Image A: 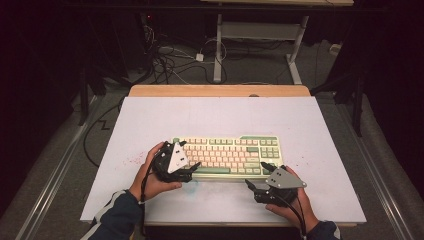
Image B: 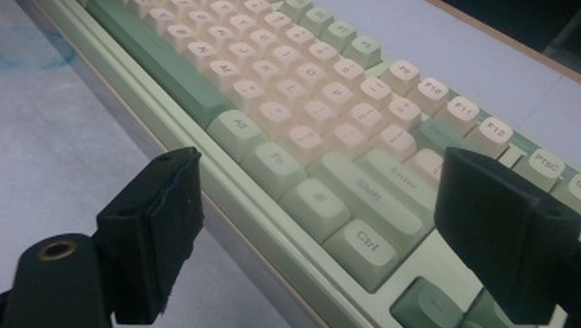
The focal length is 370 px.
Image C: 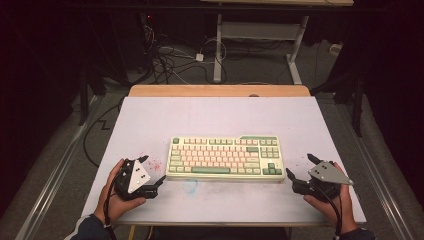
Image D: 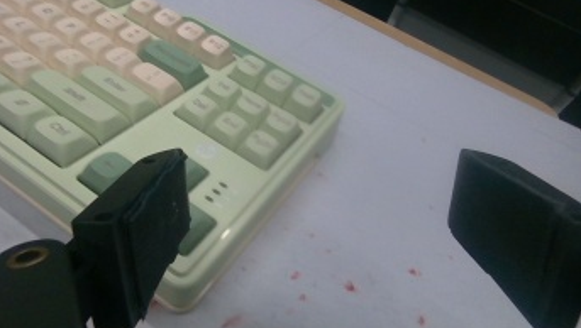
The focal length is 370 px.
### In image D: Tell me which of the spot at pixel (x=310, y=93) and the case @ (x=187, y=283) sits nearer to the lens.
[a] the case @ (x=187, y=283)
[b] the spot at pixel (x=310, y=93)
[a] the case @ (x=187, y=283)

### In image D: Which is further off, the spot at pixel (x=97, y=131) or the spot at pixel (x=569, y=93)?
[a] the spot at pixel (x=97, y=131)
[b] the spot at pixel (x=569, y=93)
[b] the spot at pixel (x=569, y=93)

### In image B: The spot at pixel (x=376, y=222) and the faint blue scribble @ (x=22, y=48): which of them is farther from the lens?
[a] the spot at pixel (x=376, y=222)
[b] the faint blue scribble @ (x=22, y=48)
[b] the faint blue scribble @ (x=22, y=48)

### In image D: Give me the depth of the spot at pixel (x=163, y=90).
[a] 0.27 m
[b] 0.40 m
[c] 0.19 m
[c] 0.19 m

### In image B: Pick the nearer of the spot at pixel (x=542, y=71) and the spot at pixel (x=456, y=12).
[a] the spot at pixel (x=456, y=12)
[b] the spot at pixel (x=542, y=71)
[b] the spot at pixel (x=542, y=71)

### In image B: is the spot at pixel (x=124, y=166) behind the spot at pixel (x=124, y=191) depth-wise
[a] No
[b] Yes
[b] Yes

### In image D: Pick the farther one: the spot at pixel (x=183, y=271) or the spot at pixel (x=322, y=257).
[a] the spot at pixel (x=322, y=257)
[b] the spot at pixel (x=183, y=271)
[a] the spot at pixel (x=322, y=257)

